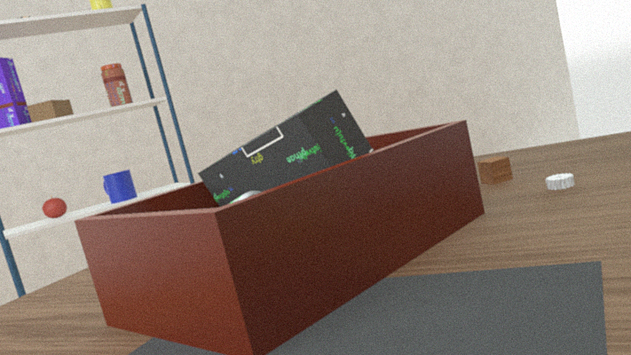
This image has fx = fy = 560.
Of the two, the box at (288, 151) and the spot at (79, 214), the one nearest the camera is the box at (288, 151).
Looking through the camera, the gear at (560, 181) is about 713 mm away.
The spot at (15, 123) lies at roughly 1702 mm from the camera.
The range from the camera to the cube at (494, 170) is 835 mm.
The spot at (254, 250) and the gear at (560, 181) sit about 464 mm from each other.
